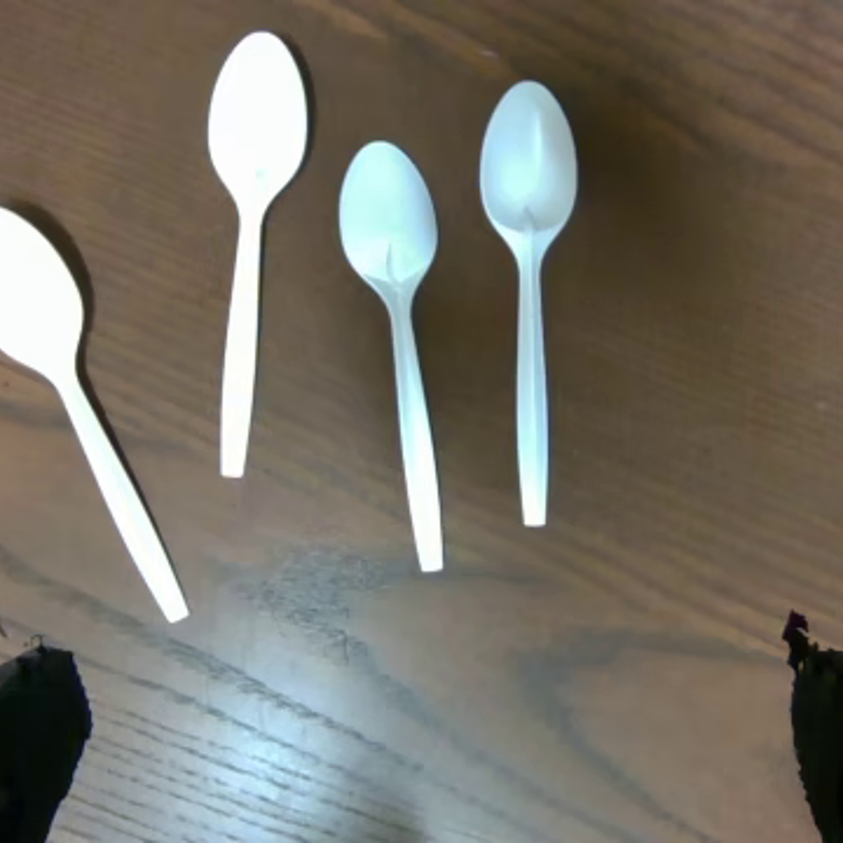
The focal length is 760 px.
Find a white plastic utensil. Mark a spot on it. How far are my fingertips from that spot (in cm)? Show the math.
Where the fingertips would meet: pixel (423, 692), depth ≈ 9.5 cm
White plastic utensil: pixel (530, 141), depth ≈ 29.1 cm
Ahead = object depth - fingertip depth = 29.1 - 9.5 = 19.6 cm
Right of the fingertips ≈ 3.9 cm
Down from the fingertips ≈ -14.2 cm
Straight-line distance = sqrt(ahead^2 + right^2 + down^2) = sqrt(19.6^2 + 3.9^2 + (-14.2)^2) = 24.5 cm
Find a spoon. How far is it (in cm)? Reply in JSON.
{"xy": [19, 282], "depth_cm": 28.3}
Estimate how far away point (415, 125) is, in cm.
30.1
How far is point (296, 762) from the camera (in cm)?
28.3
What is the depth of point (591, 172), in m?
0.301
